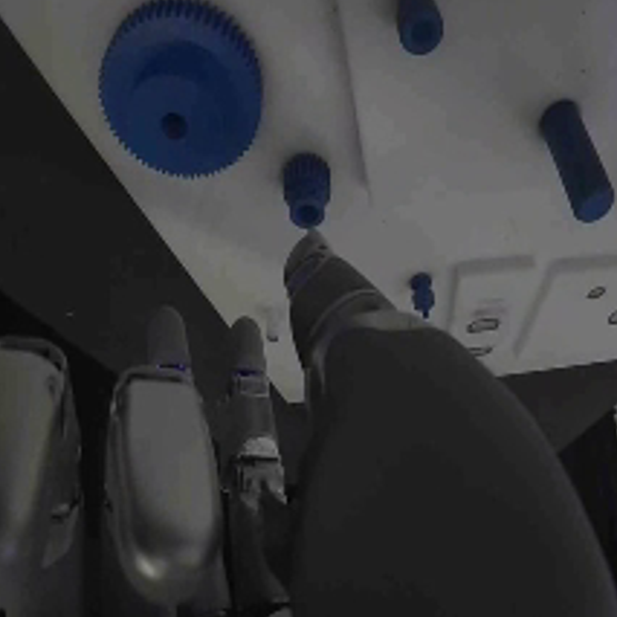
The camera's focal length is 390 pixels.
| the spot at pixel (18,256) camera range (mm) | 209 |
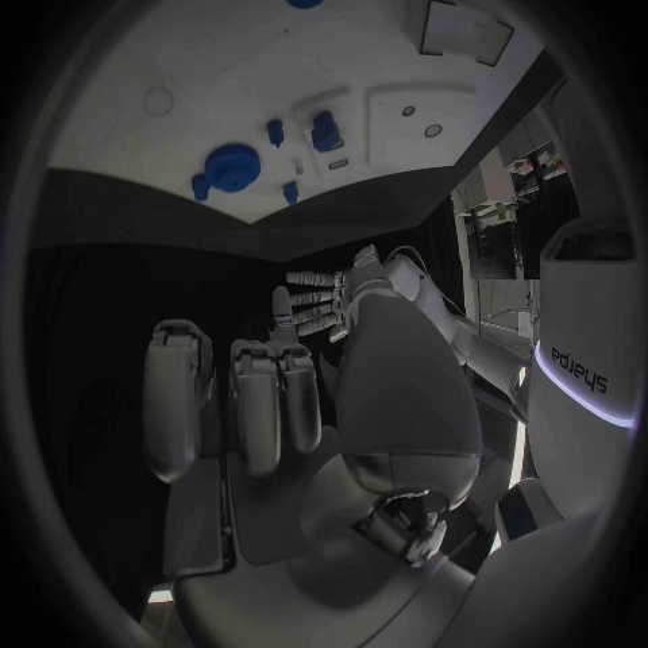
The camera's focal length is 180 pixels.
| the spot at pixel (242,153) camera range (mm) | 137 |
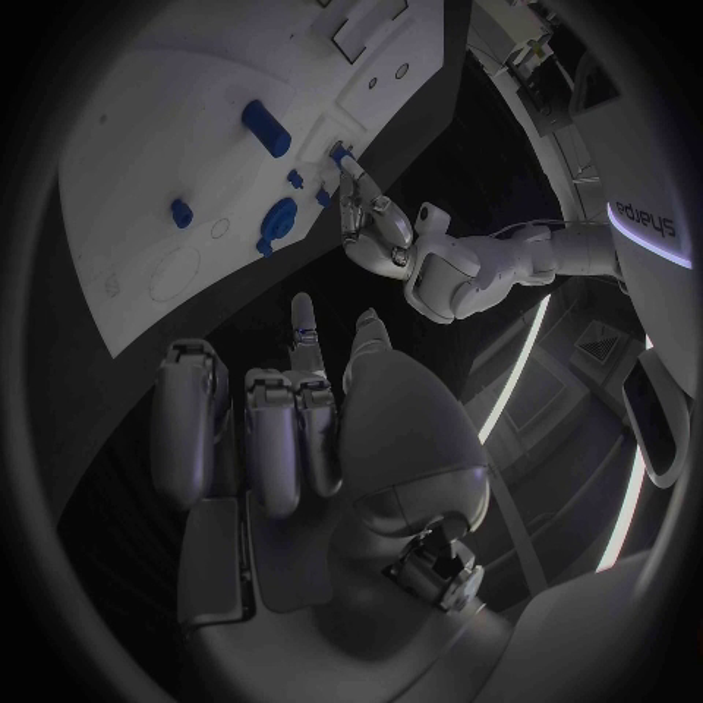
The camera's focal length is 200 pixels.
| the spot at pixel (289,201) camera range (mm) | 231 |
